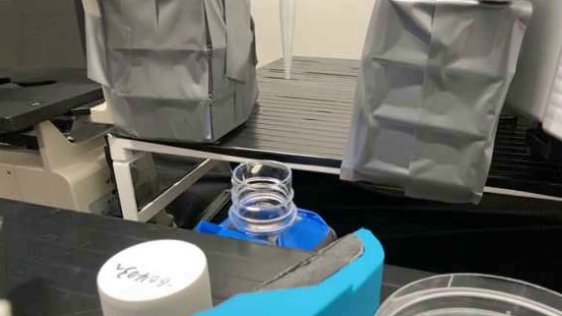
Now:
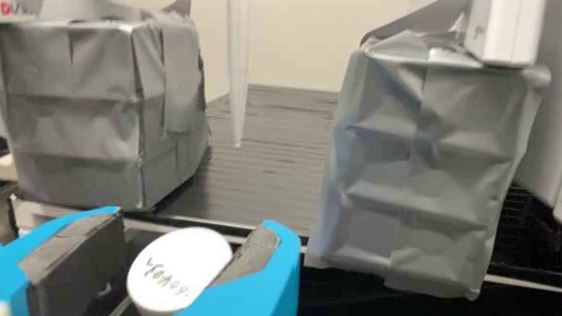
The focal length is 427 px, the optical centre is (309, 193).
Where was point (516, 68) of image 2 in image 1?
[503, 2]
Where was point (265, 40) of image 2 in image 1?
[302, 14]
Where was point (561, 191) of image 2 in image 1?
[548, 107]
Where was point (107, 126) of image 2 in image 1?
[184, 72]
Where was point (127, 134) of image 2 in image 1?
[199, 78]
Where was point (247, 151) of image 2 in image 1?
[289, 105]
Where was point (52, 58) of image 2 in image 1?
[143, 18]
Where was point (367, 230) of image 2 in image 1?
[390, 146]
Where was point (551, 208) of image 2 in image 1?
[541, 122]
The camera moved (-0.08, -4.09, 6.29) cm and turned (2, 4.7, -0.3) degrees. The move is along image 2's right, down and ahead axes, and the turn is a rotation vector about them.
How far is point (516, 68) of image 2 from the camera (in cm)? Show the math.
Match in image 1: (503, 2)
Lens distortion: small
With the camera's turn undone = (503, 2) rotated by (-2, -4.7, 0.3) degrees = (461, 26)
Disparity in x = 461 - 516 = -55 px
Pixels from centre = 461 - 309 = 152 px
Depth = (focal length * move right - pixels from centre * move ahead) / disparity = (427 * (-0.08) - 152 * 6.29) / (-55) = (-34.16 - 956.08) / (-55) = -990.24 / (-55) = 18.0 cm
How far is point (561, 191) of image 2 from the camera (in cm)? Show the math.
Match in image 1: (548, 107)
Lens distortion: small
With the camera's turn undone = (548, 107) rotated by (-2, -4.7, 0.3) degrees = (503, 127)
Disparity in y = 127 - 191 = -64 px
Pixels from centre = 127 - 193 = -66 px
Depth = (focal length * move down - pixels from centre * move ahead) / disparity = (427 * (-4.09) - (-66) * 6.29) / (-64) = (-1746.43 - (-415.14)) / (-64) = -1331.29 / (-64) = 20.8 cm
